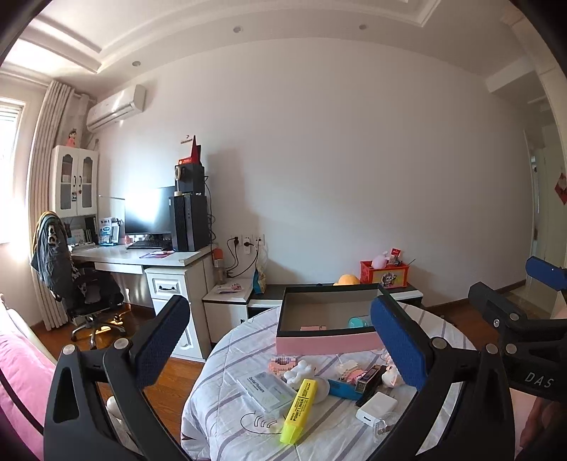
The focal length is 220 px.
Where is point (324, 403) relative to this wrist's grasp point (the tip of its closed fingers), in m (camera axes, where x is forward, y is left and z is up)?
(0.121, -0.070, -0.222)

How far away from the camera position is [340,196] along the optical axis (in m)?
1.573

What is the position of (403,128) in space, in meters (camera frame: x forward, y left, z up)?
(1.476, -1.056, 0.883)

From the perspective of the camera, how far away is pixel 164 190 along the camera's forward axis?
4.972 ft

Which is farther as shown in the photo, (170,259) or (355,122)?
(355,122)

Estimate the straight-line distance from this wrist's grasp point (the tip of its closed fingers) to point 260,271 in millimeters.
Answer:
1390

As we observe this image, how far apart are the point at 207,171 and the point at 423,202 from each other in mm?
1795

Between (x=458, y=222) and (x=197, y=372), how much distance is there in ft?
7.937

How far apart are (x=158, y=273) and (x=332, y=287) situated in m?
1.031

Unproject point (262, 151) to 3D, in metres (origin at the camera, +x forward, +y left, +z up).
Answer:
(1.585, 0.119, 0.620)

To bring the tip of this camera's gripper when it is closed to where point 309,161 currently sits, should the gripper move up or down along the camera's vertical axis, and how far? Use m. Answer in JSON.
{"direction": "up", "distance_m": 0.572}

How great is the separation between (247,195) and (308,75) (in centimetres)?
117.0

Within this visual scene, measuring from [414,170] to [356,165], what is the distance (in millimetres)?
527

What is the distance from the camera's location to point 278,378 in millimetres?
284

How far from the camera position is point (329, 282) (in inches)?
64.58

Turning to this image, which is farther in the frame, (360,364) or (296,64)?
(296,64)

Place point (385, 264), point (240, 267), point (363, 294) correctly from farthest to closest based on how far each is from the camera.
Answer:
point (240, 267), point (385, 264), point (363, 294)

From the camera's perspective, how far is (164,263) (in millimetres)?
1143

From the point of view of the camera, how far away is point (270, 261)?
1.658 m

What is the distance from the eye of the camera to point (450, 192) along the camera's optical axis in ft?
4.877

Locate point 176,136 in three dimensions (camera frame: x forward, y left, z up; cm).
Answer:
(162.5, 88.7, 84.2)

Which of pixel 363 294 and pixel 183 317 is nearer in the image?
pixel 183 317

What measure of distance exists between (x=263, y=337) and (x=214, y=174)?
1.447 meters

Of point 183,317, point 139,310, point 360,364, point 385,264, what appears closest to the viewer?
point 183,317

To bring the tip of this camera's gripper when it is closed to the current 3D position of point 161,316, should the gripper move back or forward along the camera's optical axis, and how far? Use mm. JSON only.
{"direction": "back", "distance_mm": 50}

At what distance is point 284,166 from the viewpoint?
62.31 inches

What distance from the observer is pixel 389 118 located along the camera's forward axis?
4.844 ft
